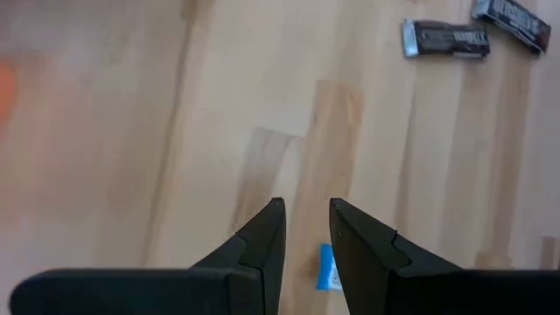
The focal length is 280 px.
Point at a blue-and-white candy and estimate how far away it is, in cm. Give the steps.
Pixel: (328, 269)
Edge pixels: (329, 244), (329, 290)
Size in pixels = 290 - 244 = 46 px
True size ≈ 3.4 cm
Distance from the camera = focal length · true size / size in pixels = 280 · 3.4 / 46 = 20.7 cm
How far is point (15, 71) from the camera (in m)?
0.18
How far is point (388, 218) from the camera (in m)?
0.23
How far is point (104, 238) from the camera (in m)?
0.19
